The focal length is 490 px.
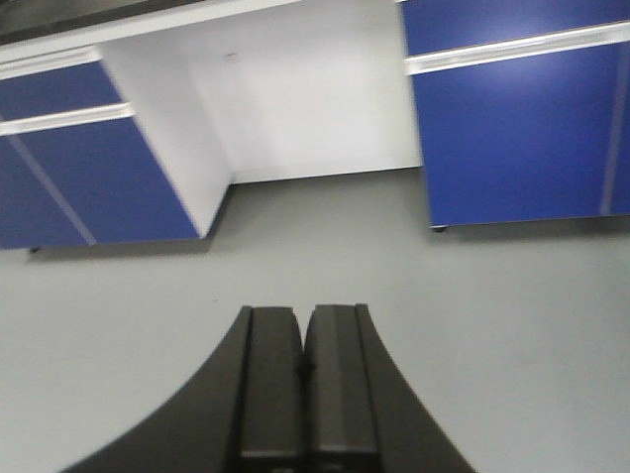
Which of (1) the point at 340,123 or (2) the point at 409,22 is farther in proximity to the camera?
(1) the point at 340,123

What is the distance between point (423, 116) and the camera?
1.046 m

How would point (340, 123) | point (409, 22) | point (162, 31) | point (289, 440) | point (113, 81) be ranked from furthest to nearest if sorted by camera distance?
point (340, 123) > point (162, 31) > point (113, 81) > point (409, 22) > point (289, 440)

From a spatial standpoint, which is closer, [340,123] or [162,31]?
[162,31]

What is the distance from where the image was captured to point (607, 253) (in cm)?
113.6

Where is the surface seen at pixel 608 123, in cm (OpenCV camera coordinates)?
(59.7, -23.1, 100.7)

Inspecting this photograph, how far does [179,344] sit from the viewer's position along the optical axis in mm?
1230

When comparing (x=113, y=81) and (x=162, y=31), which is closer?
(x=113, y=81)

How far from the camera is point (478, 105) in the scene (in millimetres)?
1012

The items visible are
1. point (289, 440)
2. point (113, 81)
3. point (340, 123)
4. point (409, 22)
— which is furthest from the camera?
point (340, 123)

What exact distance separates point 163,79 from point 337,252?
2.081 feet

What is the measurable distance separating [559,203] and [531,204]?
0.198ft

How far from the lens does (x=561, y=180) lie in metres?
1.127

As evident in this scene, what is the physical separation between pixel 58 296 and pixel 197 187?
0.563 metres

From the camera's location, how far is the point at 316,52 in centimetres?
128.2

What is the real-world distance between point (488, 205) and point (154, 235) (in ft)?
2.969

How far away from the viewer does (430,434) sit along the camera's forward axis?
7.9 centimetres

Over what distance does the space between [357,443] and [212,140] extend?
1.457 meters

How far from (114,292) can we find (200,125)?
1.800 feet

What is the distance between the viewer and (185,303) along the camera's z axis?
1326 millimetres

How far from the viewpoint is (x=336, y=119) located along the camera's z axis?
142.9 centimetres

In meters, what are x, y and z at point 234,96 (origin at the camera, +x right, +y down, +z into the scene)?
(-0.235, -0.407, 1.404)

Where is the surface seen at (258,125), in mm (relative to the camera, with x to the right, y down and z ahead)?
(-173, -338, 1470)
